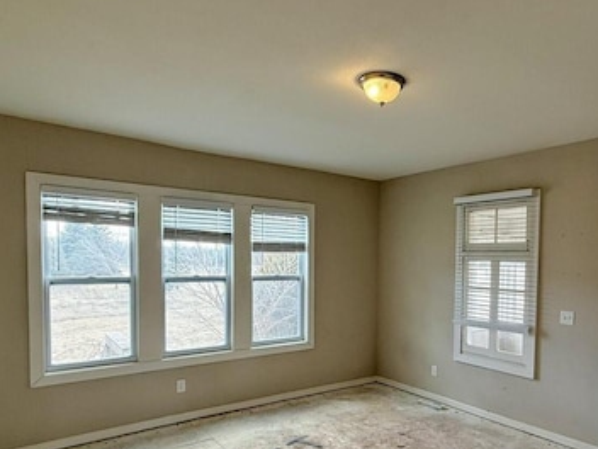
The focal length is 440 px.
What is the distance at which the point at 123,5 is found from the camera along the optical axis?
226cm

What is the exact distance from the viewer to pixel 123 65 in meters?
2.90

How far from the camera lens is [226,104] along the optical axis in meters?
3.39

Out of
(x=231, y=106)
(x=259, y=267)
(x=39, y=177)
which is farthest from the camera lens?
(x=259, y=267)

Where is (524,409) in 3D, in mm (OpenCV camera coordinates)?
(2160, 1766, 3697)

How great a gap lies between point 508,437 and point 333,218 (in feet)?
10.4

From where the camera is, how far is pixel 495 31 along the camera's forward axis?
205cm

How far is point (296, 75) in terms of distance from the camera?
278 cm

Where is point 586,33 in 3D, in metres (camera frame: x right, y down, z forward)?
(1.36, -0.90, 1.97)

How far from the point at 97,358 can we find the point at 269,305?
1.68 m

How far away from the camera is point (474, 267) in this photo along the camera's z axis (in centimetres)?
438

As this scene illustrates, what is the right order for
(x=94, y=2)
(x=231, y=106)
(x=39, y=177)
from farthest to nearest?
(x=39, y=177) → (x=231, y=106) → (x=94, y=2)

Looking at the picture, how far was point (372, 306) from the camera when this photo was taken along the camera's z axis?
5.71 m

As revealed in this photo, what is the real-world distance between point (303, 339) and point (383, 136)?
102 inches

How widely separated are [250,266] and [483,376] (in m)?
2.75

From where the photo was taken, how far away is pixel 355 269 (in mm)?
5609

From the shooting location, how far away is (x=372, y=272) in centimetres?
574

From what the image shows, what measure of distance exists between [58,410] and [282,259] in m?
2.46

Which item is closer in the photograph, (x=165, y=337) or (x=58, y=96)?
(x=58, y=96)

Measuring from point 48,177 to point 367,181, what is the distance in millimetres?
3321

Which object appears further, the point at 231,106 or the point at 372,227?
the point at 372,227

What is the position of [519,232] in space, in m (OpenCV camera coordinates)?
(2.15, 0.07, 3.96)
